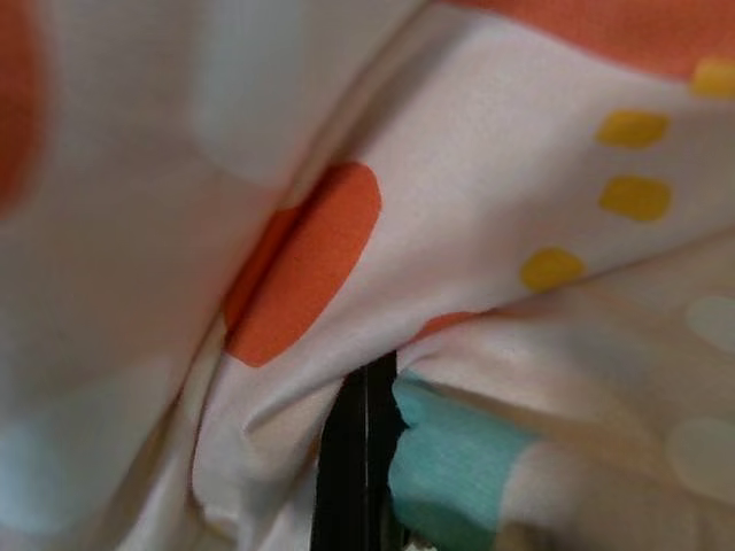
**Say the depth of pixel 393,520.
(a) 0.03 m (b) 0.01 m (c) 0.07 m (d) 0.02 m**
c

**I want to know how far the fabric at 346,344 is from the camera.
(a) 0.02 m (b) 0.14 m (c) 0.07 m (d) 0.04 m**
c

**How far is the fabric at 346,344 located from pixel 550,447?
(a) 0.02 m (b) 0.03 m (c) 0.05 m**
b

